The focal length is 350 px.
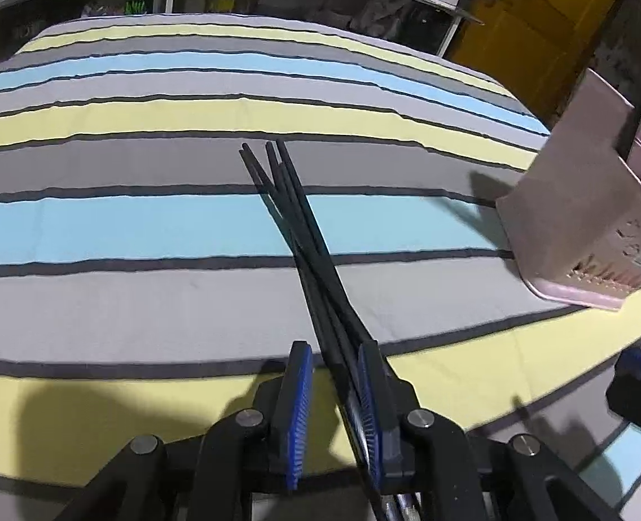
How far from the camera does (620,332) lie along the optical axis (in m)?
0.211

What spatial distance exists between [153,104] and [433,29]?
144.2cm

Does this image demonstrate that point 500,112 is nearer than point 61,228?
No

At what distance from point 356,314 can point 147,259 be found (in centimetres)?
10.4

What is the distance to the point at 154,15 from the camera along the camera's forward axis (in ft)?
1.129

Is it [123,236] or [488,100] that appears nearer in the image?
[123,236]

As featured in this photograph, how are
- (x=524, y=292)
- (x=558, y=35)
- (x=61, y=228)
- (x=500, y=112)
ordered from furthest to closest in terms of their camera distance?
(x=558, y=35)
(x=500, y=112)
(x=524, y=292)
(x=61, y=228)

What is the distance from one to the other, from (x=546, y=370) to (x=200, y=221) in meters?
0.217

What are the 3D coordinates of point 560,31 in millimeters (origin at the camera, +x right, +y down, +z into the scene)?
(1167, -1143, 1119)

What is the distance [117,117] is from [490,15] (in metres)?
1.513

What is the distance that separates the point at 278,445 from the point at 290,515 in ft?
0.209

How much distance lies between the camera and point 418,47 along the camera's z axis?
4.233 ft

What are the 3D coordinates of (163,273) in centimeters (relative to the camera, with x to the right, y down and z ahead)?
(-7.3, 0.6, 15.1)

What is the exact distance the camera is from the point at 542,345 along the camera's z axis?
0.181 metres

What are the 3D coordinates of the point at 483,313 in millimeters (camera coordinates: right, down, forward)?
(94, 31, 183)

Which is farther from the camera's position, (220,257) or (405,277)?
(405,277)

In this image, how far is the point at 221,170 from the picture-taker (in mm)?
198

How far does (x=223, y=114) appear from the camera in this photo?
231mm

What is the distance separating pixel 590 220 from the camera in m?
0.161

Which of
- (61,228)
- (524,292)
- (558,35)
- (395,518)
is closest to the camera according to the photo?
(395,518)

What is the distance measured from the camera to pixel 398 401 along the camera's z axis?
0.283 ft

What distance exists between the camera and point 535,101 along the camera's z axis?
1533 mm

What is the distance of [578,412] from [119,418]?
0.246m
